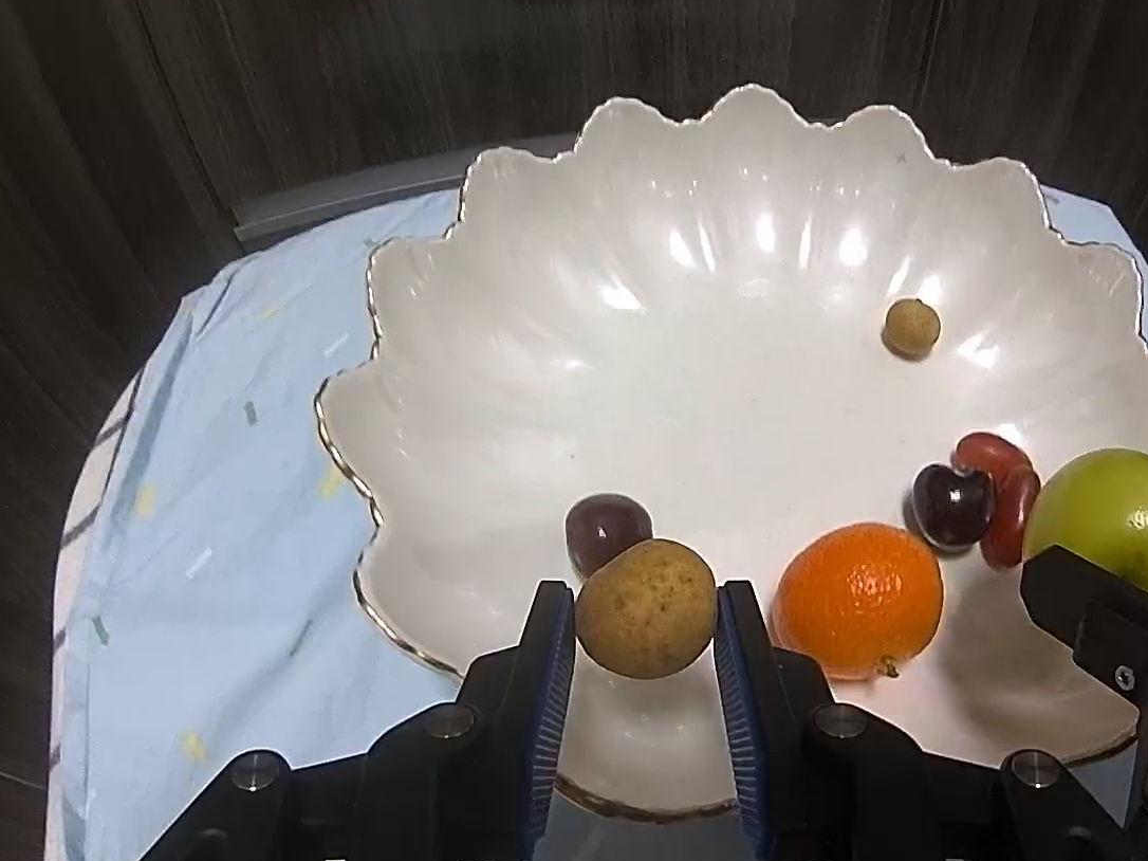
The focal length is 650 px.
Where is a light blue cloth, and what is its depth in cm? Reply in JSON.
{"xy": [219, 635], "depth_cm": 18.8}
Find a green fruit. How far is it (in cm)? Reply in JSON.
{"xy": [1112, 507], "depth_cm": 11.2}
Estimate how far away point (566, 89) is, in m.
0.430
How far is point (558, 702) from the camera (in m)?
0.097
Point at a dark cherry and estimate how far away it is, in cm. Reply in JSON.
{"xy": [600, 526], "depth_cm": 18.5}
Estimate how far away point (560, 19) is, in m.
0.382
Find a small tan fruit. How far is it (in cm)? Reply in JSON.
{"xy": [648, 606], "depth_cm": 10.9}
